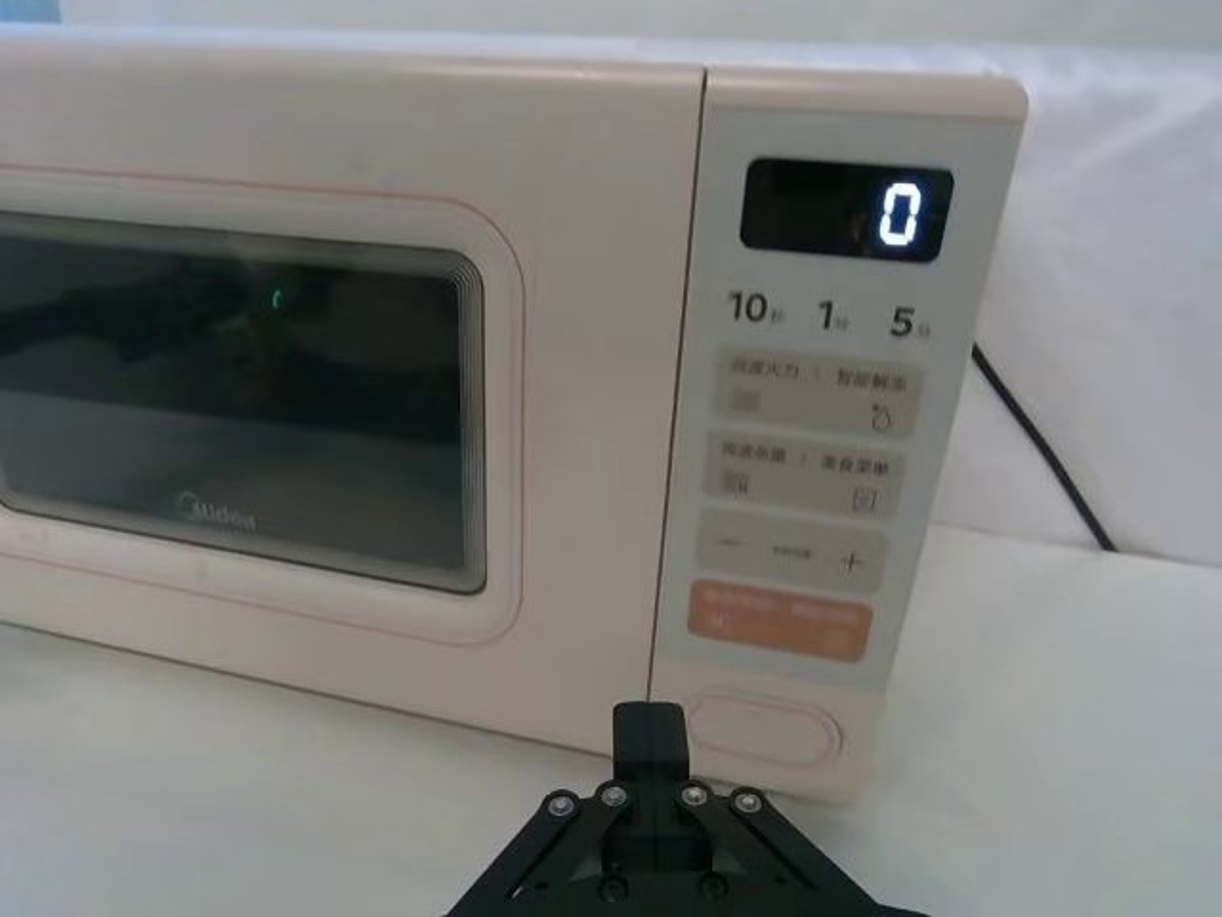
[request] Could you tell me how long the orange rectangular key at (781, 625) is in the real world?
[reply] Somewhere around 5.9 cm.
[request] How much distance lies between the orange rectangular key at (781, 625) and the button at (764, 728), point to point?
[reply] Looks like 4.4 cm.
[request] From where this photo was taken, how far away is the button at (764, 728)?
[reply] The depth is 26.9 cm.
